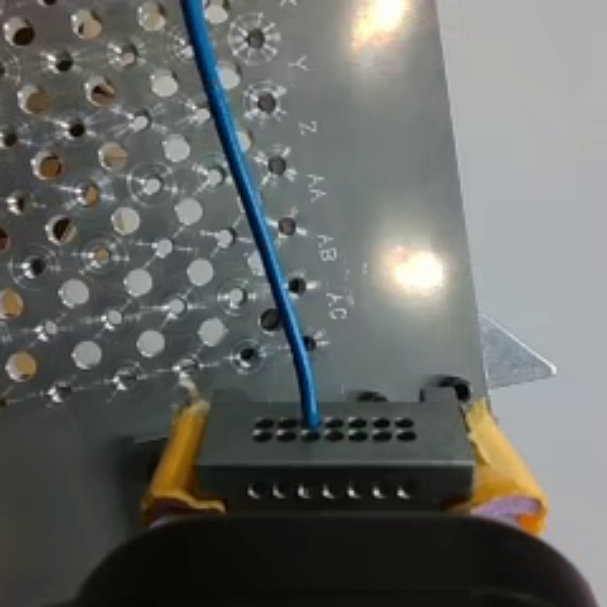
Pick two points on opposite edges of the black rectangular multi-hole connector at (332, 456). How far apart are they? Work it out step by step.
True span ≈ 4.2 cm
Edge pixels: (201, 456), (471, 456)
Apparent span = 471 − 201 = 270 px
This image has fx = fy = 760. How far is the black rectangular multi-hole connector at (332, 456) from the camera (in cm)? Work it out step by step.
Distance = focal length × true span ÷ apparent span = 760 × 4.2 ÷ 270 = 11.8 cm
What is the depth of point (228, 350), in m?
0.252
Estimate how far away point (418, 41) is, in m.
0.254
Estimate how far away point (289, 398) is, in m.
0.257
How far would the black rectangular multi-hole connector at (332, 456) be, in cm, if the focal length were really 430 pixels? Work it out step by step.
Distance = focal length × true span ÷ apparent span = 430 × 4.2 ÷ 270 = 6.7 cm
